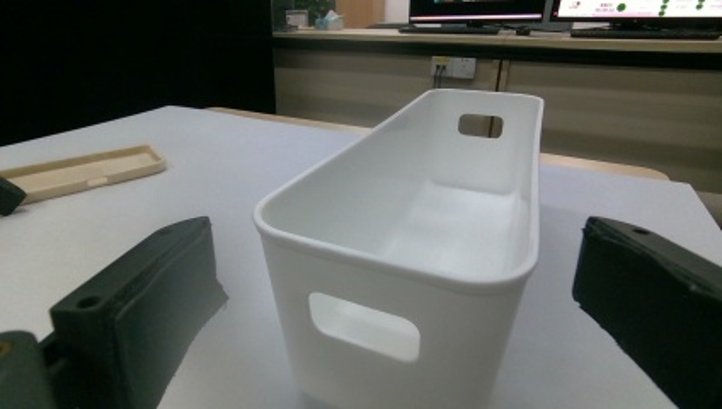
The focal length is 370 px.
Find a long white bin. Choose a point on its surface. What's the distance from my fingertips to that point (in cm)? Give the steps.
Where the fingertips would meet: pixel (389, 225), depth ≈ 11.2 cm
Long white bin: pixel (399, 230), depth ≈ 29.6 cm
Ahead = object depth − fingertip depth = 29.6 − 11.2 = 18.4 cm
Right of the fingertips ≈ 2.2 cm
Down from the fingertips ≈ 1.5 cm
Total distance = √(ahead² + right² + down²) = √(18.4² + 2.2² + 1.5²) = 18.6 cm
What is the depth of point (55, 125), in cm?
121.8
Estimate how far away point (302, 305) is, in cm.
13.8
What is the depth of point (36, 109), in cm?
117.0
